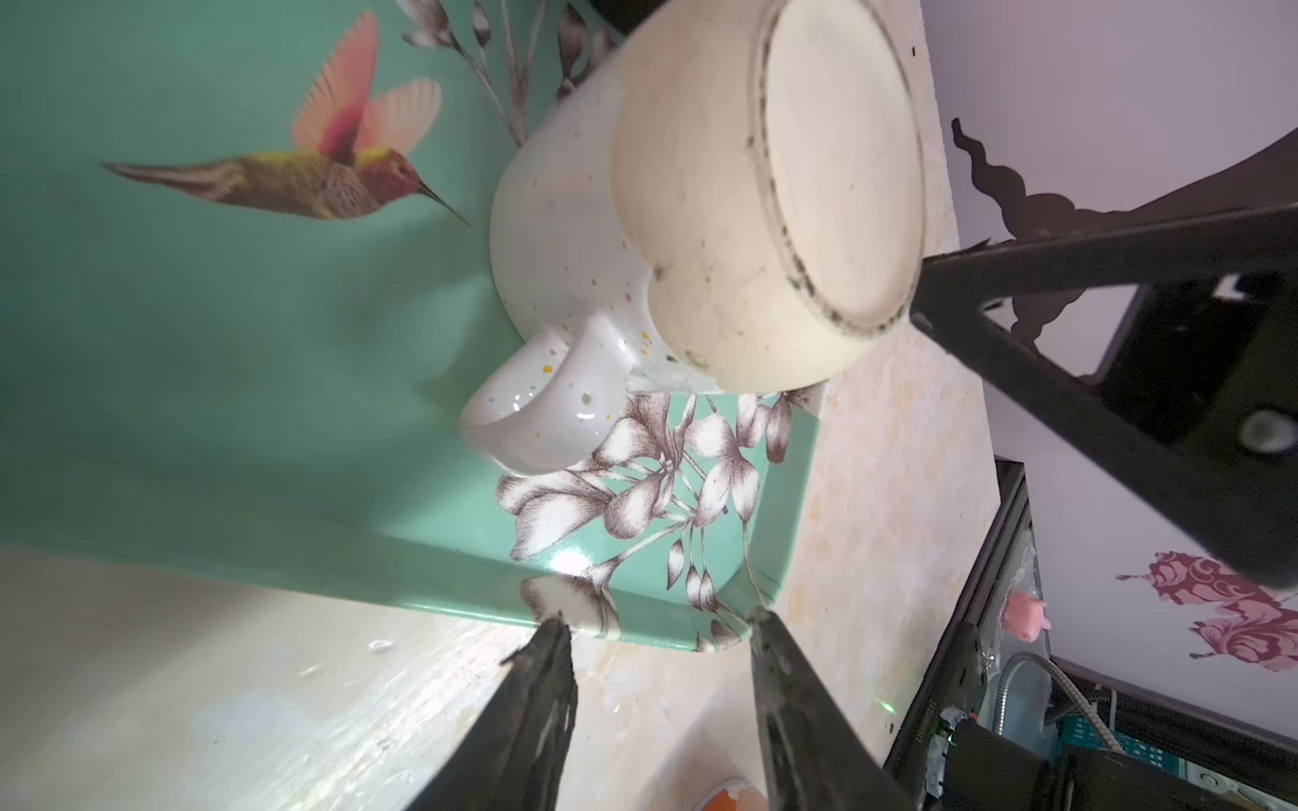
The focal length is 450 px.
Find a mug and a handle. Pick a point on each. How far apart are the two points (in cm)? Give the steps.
Mug: at (710, 201), depth ≈ 7.8 cm
Handle: at (538, 418), depth ≈ 10.0 cm
Gap in the image plane ≈ 5.1 cm
Depth gap = 10.0 − 7.8 = 2.2 cm
Distance = √(gap in the image plane² + depth gap²) = √(5.1² + 2.2²) = 5.6 cm
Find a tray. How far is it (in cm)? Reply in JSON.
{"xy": [245, 361], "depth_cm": 10.5}
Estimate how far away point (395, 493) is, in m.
0.124
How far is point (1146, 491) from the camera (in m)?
0.093
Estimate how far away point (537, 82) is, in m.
0.150
